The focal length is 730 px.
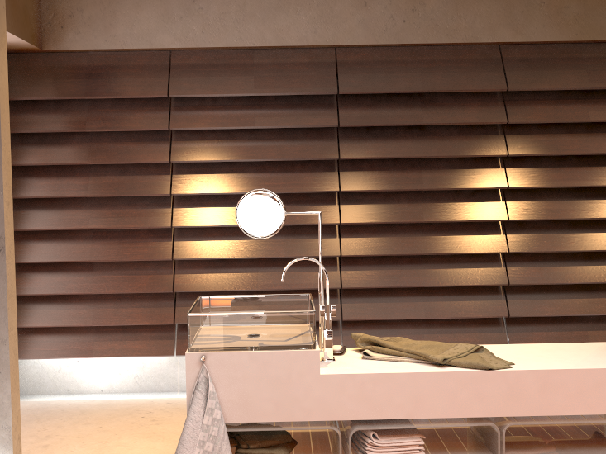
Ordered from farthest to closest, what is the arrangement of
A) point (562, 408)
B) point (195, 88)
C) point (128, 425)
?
point (195, 88), point (128, 425), point (562, 408)

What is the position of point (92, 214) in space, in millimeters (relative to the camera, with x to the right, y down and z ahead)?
(-1235, -75, 4265)

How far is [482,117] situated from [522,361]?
213 cm

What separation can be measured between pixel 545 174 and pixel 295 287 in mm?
1609

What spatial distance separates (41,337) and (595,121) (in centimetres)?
349

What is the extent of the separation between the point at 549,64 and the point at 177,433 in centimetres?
295

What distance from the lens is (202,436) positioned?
227 cm

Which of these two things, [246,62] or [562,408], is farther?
[246,62]

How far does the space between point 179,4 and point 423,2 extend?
1426mm

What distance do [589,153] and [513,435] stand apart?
2254 mm

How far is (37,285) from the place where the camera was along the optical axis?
4.27 meters

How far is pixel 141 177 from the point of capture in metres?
4.27

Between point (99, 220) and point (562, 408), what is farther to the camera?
point (99, 220)

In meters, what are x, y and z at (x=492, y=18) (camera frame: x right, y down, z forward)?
(1.11, -1.22, 4.30)

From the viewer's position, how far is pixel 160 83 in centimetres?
422

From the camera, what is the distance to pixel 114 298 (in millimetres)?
4342

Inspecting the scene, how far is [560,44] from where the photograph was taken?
4.40 meters

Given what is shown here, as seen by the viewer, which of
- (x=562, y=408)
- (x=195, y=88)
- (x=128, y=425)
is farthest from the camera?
(x=195, y=88)

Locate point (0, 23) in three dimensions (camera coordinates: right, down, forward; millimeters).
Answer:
(-1225, -825, 2921)

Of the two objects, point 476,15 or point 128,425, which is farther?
point 476,15

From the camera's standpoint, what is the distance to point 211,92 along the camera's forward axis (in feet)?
13.8

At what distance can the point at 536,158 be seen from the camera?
14.4 feet

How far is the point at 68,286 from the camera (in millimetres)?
4267
